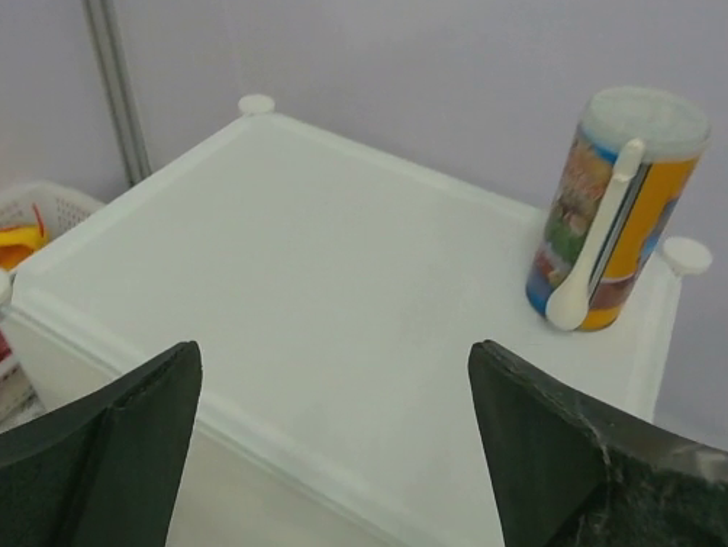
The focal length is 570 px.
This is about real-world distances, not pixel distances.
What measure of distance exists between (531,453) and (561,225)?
0.265 meters

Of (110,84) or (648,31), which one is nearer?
(648,31)

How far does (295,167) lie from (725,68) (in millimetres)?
355

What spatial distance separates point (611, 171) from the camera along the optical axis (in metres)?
0.303

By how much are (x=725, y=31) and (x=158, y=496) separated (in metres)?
0.517

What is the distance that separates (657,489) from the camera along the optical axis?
64 millimetres

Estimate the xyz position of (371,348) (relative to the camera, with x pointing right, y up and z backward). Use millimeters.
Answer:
(5, -47, -356)

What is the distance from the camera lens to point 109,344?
33.8 centimetres

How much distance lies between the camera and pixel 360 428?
31.4 cm

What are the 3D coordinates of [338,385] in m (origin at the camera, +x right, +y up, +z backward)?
(-0.015, -0.066, -0.334)

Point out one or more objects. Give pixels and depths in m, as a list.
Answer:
- canister (617,202): 0.307 m

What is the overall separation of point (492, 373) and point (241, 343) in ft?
0.800

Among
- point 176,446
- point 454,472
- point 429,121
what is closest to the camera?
point 176,446

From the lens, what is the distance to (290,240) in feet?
1.389

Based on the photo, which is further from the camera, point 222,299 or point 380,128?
point 380,128

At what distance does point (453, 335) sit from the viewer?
1.213 ft

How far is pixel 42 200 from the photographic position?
781 millimetres

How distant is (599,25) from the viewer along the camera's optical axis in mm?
486
